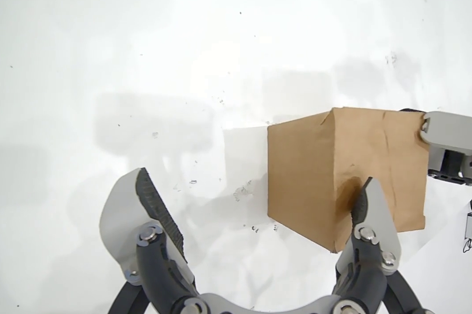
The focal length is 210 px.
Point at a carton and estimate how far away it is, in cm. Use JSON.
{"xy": [346, 166], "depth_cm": 11.6}
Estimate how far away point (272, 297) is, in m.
0.193
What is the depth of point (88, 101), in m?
0.120
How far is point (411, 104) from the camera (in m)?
0.280
